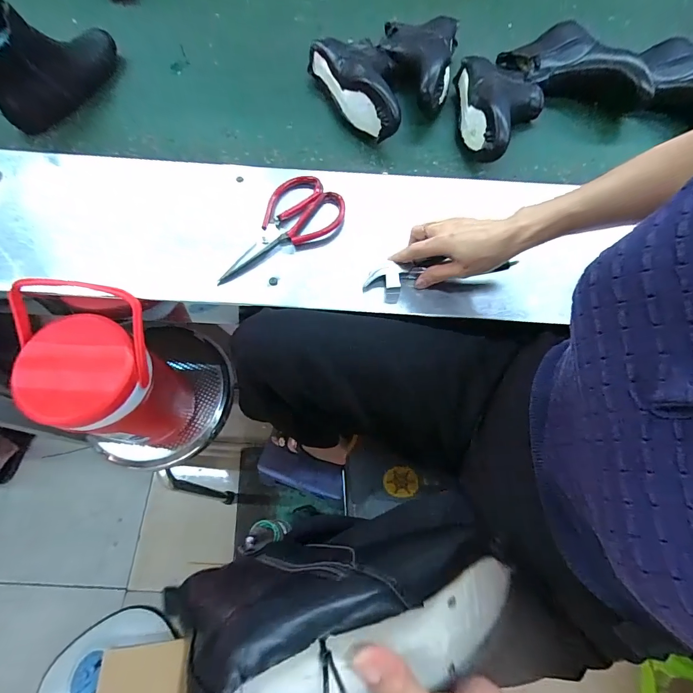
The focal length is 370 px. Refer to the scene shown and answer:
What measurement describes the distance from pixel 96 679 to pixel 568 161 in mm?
1476

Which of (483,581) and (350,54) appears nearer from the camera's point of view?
(483,581)

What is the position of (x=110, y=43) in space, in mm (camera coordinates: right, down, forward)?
(-415, -532, 647)

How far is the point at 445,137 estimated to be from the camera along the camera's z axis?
0.637 m

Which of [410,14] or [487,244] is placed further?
[410,14]

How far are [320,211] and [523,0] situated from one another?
2.615 ft

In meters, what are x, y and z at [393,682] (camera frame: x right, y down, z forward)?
(0.025, 0.179, 0.196)

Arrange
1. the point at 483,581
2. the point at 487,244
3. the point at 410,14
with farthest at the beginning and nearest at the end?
the point at 410,14 > the point at 487,244 > the point at 483,581

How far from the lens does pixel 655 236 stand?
0.187m

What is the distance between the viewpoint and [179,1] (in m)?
0.721

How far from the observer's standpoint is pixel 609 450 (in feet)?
0.628

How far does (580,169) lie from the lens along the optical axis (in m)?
0.608

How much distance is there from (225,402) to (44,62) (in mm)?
603

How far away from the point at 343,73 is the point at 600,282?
57.1 centimetres

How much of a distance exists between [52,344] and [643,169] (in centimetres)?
68.4

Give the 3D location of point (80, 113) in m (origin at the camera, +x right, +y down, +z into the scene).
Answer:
(-0.438, -0.383, 0.605)

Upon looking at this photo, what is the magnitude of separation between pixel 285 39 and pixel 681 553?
93.5cm

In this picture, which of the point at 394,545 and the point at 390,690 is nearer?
the point at 390,690

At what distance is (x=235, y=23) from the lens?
29.12 inches

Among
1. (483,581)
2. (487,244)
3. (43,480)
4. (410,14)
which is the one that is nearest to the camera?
(483,581)

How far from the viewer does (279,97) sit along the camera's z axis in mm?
659

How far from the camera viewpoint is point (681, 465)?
0.163 metres

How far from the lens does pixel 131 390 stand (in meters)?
0.470
